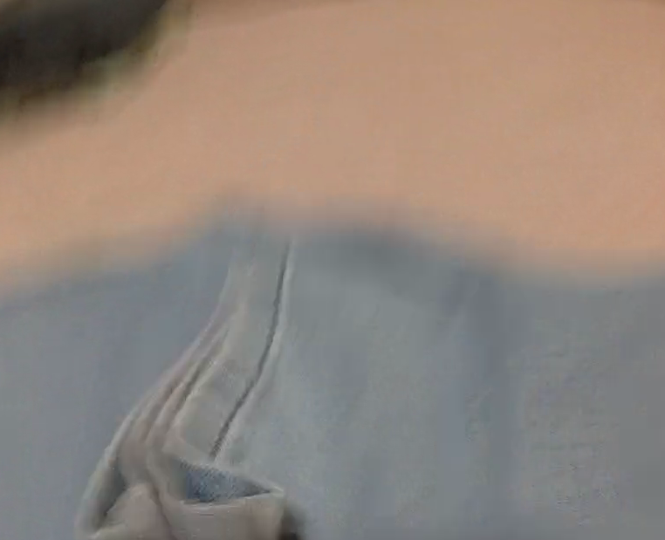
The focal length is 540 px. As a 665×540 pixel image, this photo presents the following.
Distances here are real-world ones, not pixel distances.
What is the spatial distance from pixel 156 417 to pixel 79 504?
0.04 m

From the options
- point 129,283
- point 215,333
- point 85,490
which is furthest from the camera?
point 129,283

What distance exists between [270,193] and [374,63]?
0.17 m

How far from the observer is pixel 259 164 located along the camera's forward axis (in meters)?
0.30

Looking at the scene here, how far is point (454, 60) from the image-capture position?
1.203 feet

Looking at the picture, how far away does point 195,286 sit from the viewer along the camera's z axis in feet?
0.64

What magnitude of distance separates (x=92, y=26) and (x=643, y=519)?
522 mm

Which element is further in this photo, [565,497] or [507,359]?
[507,359]

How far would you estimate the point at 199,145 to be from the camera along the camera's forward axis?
0.34m

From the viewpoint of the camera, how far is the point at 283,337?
16.9 centimetres

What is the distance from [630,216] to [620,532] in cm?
15.9

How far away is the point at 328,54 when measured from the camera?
40.7cm

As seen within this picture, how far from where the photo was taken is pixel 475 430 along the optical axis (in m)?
0.14

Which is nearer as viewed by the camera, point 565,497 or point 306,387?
point 565,497

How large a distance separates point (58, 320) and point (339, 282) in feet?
0.38

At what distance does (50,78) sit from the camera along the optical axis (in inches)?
17.19

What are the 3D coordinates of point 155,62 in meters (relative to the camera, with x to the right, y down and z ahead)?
(-0.163, -0.217, 0.494)

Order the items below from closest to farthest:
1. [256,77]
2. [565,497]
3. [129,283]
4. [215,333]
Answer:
1. [565,497]
2. [215,333]
3. [129,283]
4. [256,77]

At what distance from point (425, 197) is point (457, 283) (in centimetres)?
9.6

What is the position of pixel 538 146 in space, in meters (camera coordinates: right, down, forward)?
(0.112, -0.072, 0.275)

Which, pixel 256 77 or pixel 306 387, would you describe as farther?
pixel 256 77

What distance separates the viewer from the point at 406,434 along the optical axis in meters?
0.14

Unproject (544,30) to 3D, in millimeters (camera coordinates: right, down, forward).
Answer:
(180, -209, 397)
